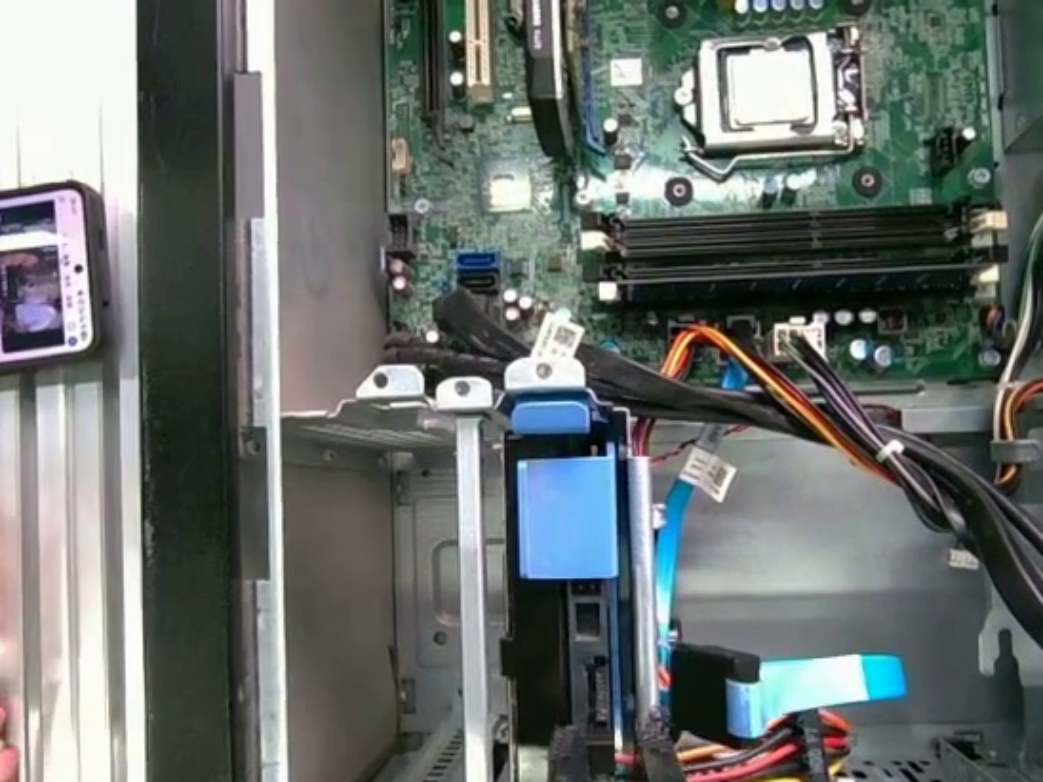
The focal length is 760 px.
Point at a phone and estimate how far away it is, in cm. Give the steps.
Pixel: (33, 242)
Endpoints: (34, 187), (34, 366)
Size in the image = 366 − 187 = 179 px
Real size ≈ 7.8 cm
Distance from the camera = focal length × real size / size in the image = 760 × 7.8 / 179 = 33.1 cm
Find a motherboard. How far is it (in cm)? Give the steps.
Pixel: (766, 170)
Endpoints: (389, 191), (996, 191)
Size in the image = 996 − 389 = 607 px
Real size ≈ 24.2 cm
Distance from the camera = focal length × real size / size in the image = 760 × 24.2 / 607 = 30.3 cm
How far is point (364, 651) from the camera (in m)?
0.270
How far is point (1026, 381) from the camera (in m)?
0.297
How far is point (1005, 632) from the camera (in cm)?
24.9
